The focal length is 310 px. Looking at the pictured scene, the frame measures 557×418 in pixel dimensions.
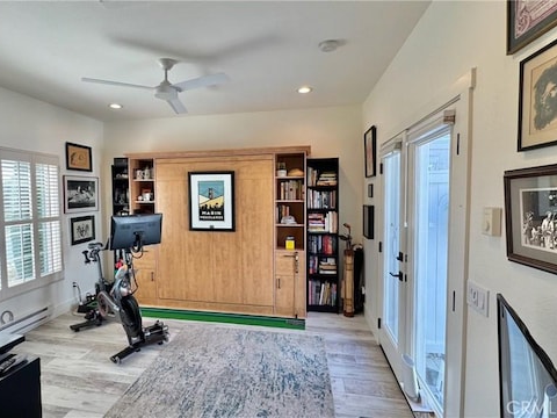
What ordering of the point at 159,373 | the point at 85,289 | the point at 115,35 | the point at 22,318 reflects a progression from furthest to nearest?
the point at 85,289, the point at 22,318, the point at 159,373, the point at 115,35

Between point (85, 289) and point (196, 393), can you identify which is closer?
point (196, 393)

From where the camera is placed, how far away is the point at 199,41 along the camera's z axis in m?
2.27

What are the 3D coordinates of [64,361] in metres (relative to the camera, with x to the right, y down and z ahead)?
(-2.08, 1.49, 2.74)

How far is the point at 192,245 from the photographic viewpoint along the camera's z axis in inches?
164

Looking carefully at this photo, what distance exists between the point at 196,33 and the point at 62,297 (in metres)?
3.80

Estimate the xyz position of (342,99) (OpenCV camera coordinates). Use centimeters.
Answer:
(80, -141, 406)

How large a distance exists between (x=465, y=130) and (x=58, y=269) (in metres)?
4.56

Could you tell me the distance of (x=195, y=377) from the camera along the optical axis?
8.66ft

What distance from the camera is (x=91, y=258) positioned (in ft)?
12.0

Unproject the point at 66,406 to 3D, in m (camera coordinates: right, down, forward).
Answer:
(-1.63, 1.52, 2.17)

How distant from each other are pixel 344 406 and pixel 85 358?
2446 mm

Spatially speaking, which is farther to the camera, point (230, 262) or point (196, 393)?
point (230, 262)

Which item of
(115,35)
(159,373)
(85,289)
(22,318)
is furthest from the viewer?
(85,289)

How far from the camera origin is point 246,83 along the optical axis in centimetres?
324

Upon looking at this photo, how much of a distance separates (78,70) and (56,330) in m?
2.94

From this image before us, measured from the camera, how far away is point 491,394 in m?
1.43

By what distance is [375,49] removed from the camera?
8.50ft

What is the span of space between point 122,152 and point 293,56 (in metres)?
3.38

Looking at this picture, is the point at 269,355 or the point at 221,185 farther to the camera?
the point at 221,185

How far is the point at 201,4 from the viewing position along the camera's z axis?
182cm

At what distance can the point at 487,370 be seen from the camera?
146 centimetres

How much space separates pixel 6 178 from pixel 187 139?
92.0 inches
